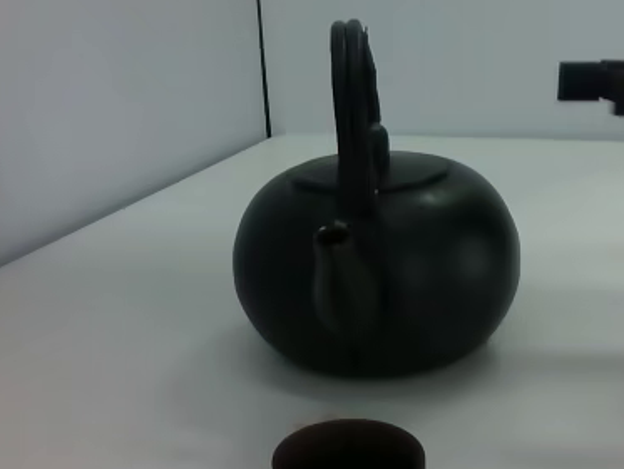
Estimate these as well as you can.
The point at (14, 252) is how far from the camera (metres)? ~0.698 metres
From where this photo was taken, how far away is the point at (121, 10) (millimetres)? ~782 millimetres
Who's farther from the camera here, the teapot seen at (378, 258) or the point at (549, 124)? the point at (549, 124)
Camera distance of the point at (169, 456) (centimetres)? ~41.7 centimetres
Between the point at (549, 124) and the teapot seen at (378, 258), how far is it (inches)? ~20.6 inches
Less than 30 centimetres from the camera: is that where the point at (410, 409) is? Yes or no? no
